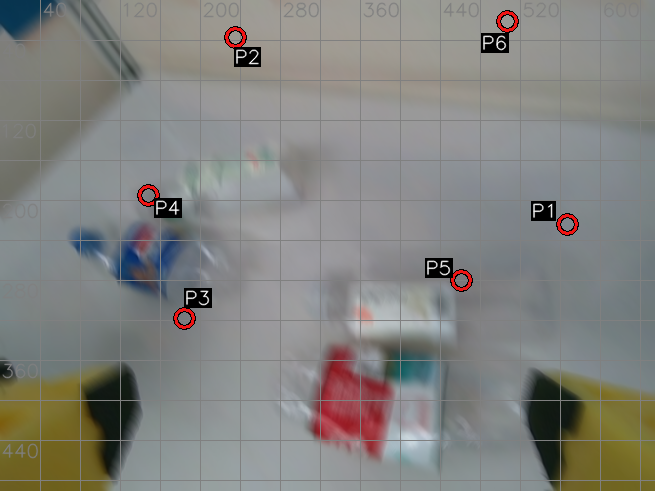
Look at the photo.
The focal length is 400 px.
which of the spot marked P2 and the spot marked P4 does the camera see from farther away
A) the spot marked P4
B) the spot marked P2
B
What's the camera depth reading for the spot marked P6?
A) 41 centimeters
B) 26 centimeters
A
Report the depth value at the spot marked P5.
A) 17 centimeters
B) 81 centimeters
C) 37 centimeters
C
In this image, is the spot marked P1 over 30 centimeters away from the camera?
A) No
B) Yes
B
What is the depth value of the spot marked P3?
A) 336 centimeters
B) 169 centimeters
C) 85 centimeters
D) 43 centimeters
D
